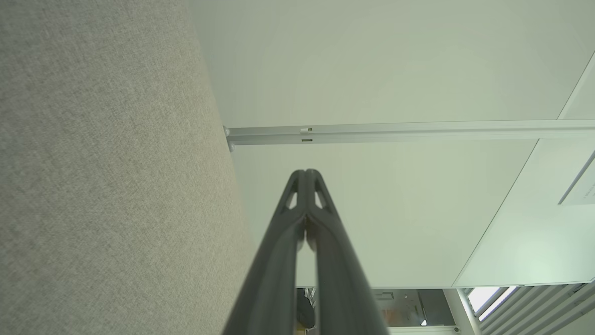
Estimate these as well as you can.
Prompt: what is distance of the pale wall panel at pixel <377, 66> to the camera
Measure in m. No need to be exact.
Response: about 0.60 metres

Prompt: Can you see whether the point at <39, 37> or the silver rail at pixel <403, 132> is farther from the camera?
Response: the silver rail at pixel <403, 132>

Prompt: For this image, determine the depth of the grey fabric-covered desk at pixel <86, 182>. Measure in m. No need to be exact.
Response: about 0.15 metres

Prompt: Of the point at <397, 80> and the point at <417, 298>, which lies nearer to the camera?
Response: the point at <397, 80>

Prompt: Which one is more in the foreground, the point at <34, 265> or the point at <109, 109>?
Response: the point at <34, 265>

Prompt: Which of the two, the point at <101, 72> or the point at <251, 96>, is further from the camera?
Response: the point at <251, 96>

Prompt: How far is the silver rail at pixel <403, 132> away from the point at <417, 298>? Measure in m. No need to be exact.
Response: about 3.73 metres

